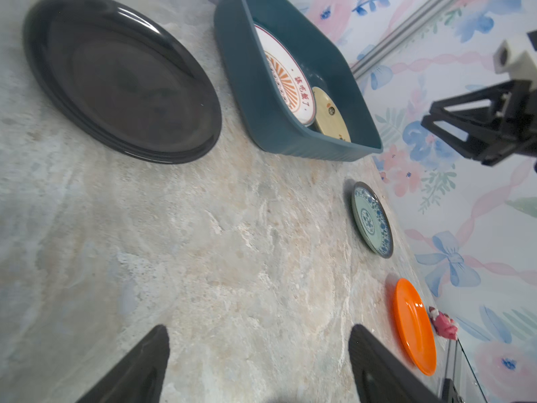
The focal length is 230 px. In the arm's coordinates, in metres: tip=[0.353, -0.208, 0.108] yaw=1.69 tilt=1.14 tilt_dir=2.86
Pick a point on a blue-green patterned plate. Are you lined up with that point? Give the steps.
Blue-green patterned plate: at (371, 217)
Going straight down, the gripper lands at: (175, 337)
Error right in the image ≈ 0.379 m
Error up in the image ≈ 0.212 m
Image right, in the arm's axes = (cos(yaw), sin(yaw)) = (cos(1.69), sin(1.69)) = (-0.119, 0.993)
Image up, in the arm's axes = (-sin(yaw), cos(yaw)) = (-0.993, -0.119)
Move = error right × image right + error up × image up = 0.379 × (-0.119, 0.993) + 0.212 × (-0.993, -0.119) = (-0.256, 0.351) m
Target = tip + move = (0.353, -0.208) + (-0.256, 0.351) = (0.097, 0.143) m
Distance to move = √((-0.256)² + 0.351²) = 0.434 m
Lined up (within 0.02 m)? 0.434 ≥ 0.02, so no
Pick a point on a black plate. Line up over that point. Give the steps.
Black plate: at (122, 79)
Going straight down, the gripper lands at: (175, 337)
Error right in the image ≈ -0.087 m
Error up in the image ≈ 0.187 m
Image right, in the arm's axes = (cos(yaw), sin(yaw)) = (cos(1.69), sin(1.69)) = (-0.119, 0.993)
Image up, in the arm's axes = (-sin(yaw), cos(yaw)) = (-0.993, -0.119)
Move = error right × image right + error up × image up = -0.087 × (-0.119, 0.993) + 0.187 × (-0.993, -0.119) = (-0.175, -0.109) m
Target = tip + move = (0.353, -0.208) + (-0.175, -0.109) = (0.178, -0.317) m
Distance to move = √((-0.175)² + (-0.109)²) = 0.206 m
Already lined up (within 0.02 m)? 0.206 ≥ 0.02, so no
